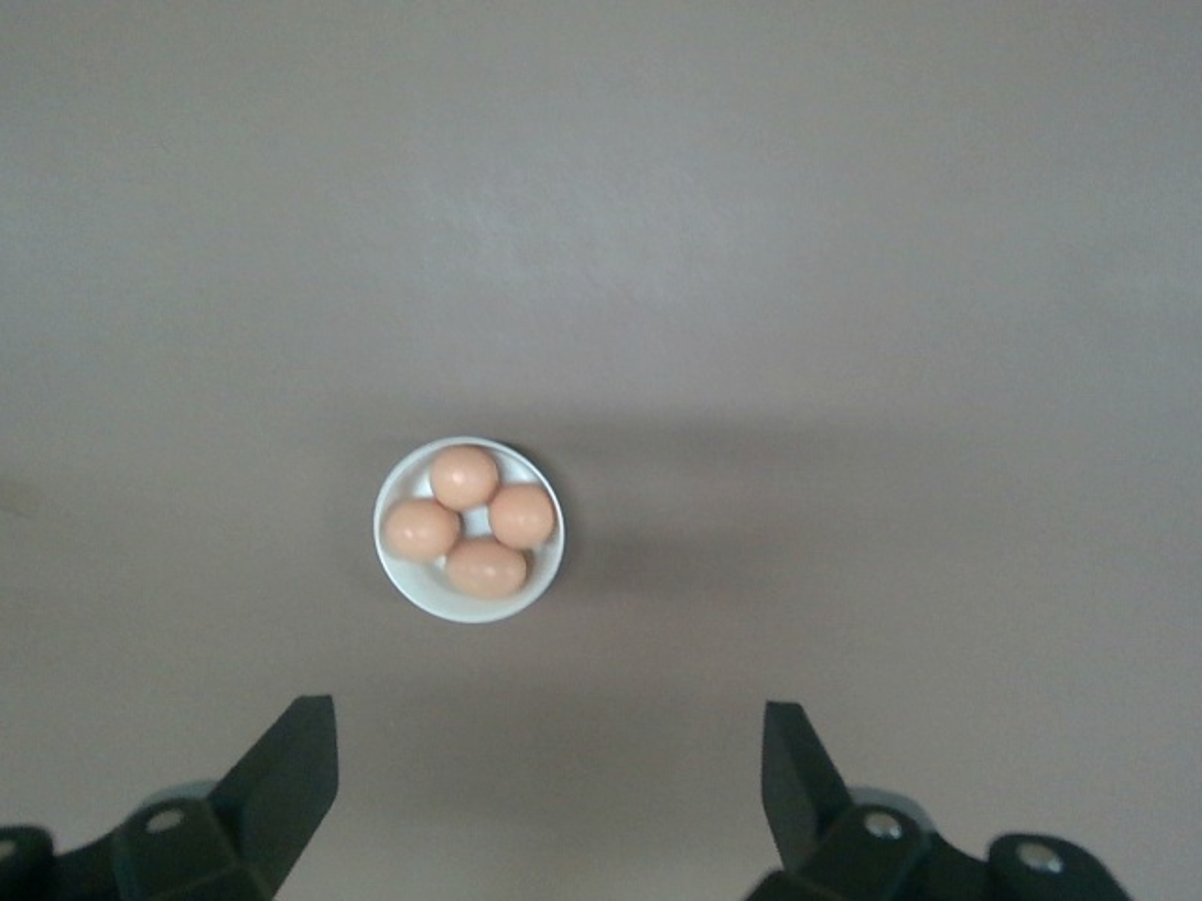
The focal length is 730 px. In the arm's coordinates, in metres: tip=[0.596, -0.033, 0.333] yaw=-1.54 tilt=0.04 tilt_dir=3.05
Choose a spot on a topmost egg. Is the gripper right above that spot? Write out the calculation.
Topmost egg: pixel (464, 477)
Spot straight below the gripper: (587, 467)
Error right in the picture ≈ -0.074 m
Error up in the picture ≈ 0.002 m
Picture right, in the arm's axes = (cos(yaw), sin(yaw)) = (cos(-1.54), sin(-1.54)) = (0.031, -1.000)
Picture up, in the arm's axes = (-sin(yaw), cos(yaw)) = (1.000, 0.031)
Move = error right × picture right + error up × picture up = -0.074 × (0.031, -1.000) + 0.002 × (1.000, 0.031) = (0.000, 0.074) m
Goal = tip + move = (0.596, -0.033) + (0.000, 0.074) = (0.596, 0.041) m
Length of the move = √(0.000² + 0.074²) = 0.074 m
Lined up (within 0.02 m)? 0.074 ≥ 0.02, so no
